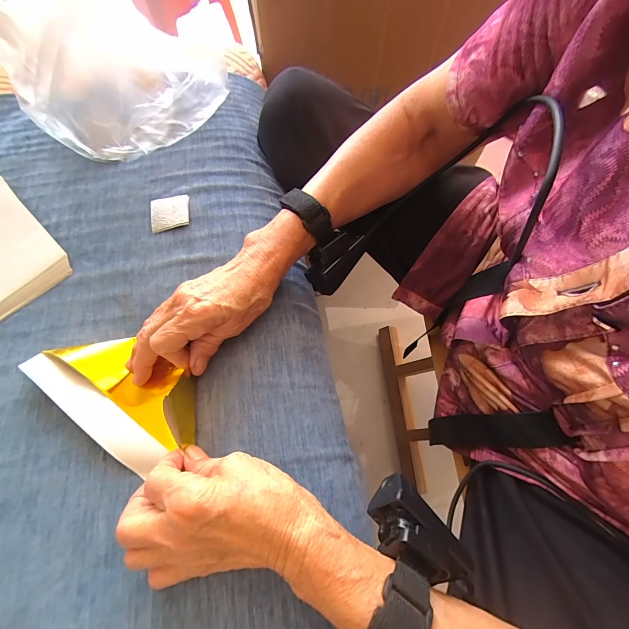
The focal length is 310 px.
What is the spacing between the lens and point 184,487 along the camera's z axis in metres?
0.19

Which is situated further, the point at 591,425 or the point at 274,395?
the point at 274,395

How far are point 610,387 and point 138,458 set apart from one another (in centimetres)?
33.1

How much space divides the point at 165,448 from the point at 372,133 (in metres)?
0.34

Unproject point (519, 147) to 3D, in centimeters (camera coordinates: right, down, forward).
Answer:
(15.5, -12.6, 23.3)

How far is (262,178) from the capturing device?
38.9 centimetres

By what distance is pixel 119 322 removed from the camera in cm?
31.6

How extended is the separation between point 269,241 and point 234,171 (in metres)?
0.15

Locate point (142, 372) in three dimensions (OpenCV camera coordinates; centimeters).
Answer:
(-15.4, 5.2, 27.5)

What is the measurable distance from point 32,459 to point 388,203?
0.42 metres

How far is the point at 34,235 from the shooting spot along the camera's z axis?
34.6 centimetres

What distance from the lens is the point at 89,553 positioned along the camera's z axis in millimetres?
235

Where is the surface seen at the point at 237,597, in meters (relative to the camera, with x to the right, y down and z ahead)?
(-0.054, 0.201, 0.218)

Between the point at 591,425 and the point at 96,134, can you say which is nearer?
the point at 591,425

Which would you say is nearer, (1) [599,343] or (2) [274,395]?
(1) [599,343]

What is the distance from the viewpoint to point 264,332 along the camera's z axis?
30.2 cm

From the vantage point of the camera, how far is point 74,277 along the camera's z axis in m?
0.33

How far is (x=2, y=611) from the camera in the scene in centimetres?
22.3

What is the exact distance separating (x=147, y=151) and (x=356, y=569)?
0.46m

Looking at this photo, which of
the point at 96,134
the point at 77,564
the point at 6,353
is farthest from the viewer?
the point at 96,134

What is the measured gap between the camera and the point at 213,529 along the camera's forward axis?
0.19 metres

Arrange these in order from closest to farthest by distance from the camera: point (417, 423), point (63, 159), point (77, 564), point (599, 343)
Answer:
point (599, 343), point (77, 564), point (63, 159), point (417, 423)

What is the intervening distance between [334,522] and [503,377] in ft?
0.61
